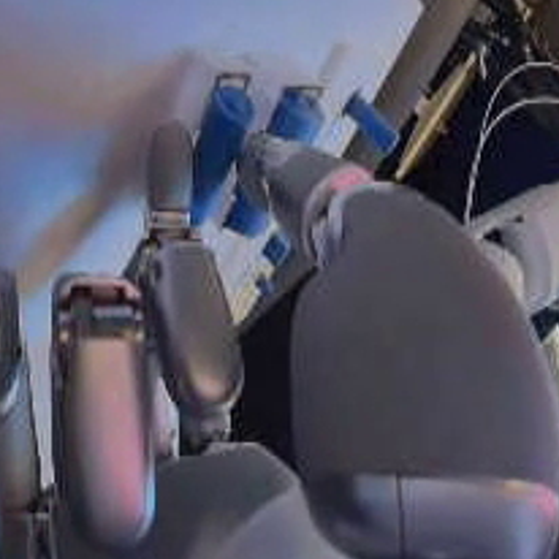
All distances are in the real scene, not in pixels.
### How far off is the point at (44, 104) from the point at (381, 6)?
approx. 211 mm

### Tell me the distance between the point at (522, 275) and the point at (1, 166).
approx. 460 mm

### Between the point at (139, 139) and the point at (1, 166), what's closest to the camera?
the point at (1, 166)

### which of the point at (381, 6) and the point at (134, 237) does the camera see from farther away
the point at (381, 6)

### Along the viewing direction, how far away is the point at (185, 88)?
approx. 115 mm

